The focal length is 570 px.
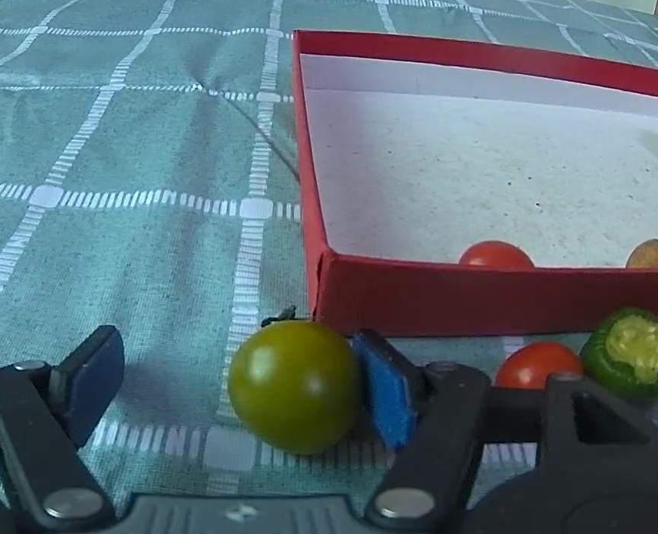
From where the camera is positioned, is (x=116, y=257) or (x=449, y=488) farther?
(x=116, y=257)

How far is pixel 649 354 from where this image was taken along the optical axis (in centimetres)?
15.0

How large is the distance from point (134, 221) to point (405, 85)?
7.12 inches

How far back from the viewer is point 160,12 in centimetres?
39.8

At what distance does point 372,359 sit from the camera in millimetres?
131

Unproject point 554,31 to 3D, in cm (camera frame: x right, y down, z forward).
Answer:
(22.1, -21.3, 47.1)

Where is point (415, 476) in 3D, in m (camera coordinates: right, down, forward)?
(0.012, 0.028, 0.072)

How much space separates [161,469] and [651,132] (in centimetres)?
34.7

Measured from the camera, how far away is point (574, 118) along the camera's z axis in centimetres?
31.9

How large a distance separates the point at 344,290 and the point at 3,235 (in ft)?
0.439

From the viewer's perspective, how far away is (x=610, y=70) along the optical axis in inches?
12.69

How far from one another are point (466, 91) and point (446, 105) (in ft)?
0.066

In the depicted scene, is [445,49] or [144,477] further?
[445,49]

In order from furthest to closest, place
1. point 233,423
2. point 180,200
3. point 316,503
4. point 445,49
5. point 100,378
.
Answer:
point 445,49 → point 180,200 → point 233,423 → point 100,378 → point 316,503

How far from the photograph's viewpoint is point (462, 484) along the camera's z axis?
7.2 cm

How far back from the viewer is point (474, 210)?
237 mm

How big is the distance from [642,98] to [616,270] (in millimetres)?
237

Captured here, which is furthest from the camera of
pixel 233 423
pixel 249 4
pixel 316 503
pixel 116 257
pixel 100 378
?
pixel 249 4

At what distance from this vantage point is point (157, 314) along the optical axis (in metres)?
0.175

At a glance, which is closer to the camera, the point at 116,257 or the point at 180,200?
the point at 116,257

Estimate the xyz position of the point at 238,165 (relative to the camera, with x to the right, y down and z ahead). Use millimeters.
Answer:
(-40, -45, 245)

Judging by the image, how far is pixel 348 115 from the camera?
11.39 inches

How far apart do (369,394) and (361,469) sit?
2.4 cm
